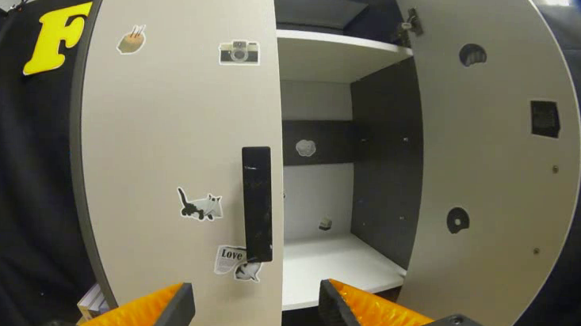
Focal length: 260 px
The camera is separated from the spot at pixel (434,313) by 289 mm.
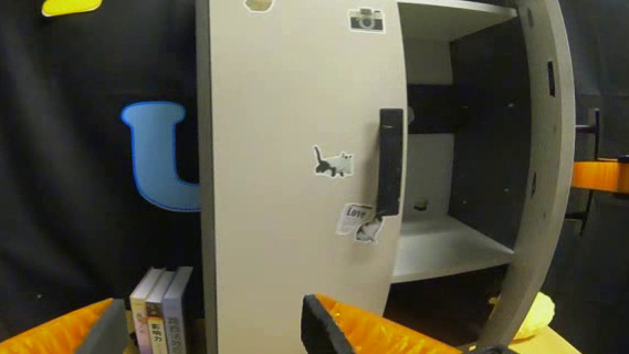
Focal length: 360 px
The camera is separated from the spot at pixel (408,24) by 599 mm.
